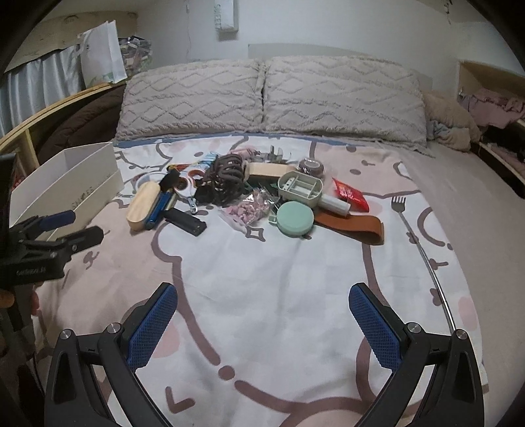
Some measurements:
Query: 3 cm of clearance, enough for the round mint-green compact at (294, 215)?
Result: No.
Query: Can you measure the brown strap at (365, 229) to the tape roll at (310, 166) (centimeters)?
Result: Close to 16.4 cm.
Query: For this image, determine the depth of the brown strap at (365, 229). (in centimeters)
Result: That's 23.3 cm.
